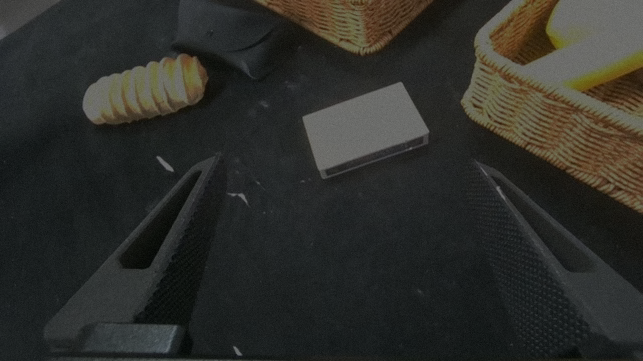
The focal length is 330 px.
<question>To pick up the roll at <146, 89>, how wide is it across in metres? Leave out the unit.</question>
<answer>0.06</answer>
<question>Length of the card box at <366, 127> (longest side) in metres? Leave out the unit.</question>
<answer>0.10</answer>
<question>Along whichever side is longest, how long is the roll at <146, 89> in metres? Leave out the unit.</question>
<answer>0.15</answer>
